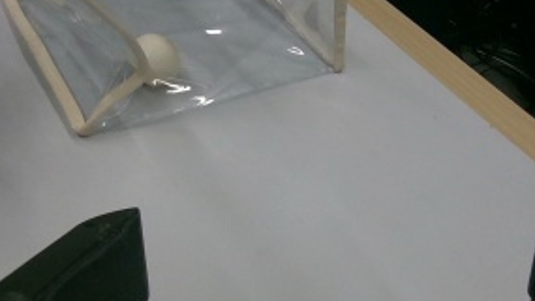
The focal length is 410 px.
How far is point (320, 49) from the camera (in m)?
0.413
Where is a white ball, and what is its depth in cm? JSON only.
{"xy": [158, 49], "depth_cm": 31.6}
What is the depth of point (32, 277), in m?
0.061
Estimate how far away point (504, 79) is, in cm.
160.3
